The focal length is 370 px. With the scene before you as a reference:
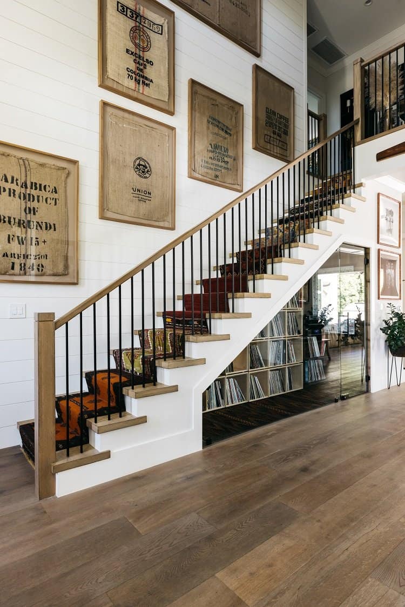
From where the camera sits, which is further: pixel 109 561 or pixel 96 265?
pixel 96 265

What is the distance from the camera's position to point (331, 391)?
14.9ft

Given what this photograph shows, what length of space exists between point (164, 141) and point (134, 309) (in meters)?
1.82

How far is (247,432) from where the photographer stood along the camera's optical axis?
133 inches

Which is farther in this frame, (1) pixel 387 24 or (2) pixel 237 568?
(1) pixel 387 24

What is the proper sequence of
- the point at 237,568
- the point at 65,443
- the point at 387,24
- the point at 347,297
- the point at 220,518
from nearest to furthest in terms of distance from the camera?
the point at 237,568, the point at 220,518, the point at 65,443, the point at 347,297, the point at 387,24

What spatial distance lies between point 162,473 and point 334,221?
319 centimetres

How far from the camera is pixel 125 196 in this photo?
3.68 meters

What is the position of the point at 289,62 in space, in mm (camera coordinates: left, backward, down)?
(-1287, -5504, -3557)

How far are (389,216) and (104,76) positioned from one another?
3.95m

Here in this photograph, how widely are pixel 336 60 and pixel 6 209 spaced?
7343 mm

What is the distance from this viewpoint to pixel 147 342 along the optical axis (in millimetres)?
3434

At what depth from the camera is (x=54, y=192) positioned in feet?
10.5

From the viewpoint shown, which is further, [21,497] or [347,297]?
[347,297]

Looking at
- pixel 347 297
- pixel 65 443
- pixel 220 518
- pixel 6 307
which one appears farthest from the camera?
pixel 347 297

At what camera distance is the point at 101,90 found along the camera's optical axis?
3547 mm

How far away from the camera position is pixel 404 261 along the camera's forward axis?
6.56 metres

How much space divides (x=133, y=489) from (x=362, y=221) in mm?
4018

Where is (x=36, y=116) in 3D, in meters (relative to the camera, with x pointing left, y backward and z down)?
(1.41, -3.16, -1.59)

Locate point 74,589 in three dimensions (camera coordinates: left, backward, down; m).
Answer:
(0.53, -1.54, 1.18)

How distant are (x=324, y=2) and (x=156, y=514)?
24.9 ft

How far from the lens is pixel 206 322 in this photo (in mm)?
3328

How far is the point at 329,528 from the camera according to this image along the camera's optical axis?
6.35 feet
